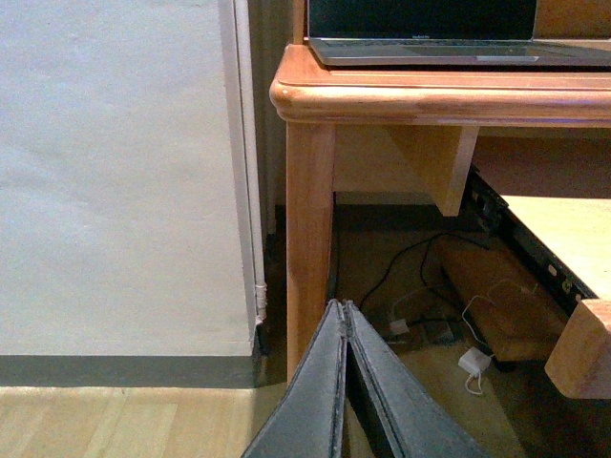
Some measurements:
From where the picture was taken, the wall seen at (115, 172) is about 24.0 inches away.
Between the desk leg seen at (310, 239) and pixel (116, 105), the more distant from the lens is pixel (116, 105).
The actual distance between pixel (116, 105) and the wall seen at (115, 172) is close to 4.3 inches.
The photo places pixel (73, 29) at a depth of 19.8 inches.
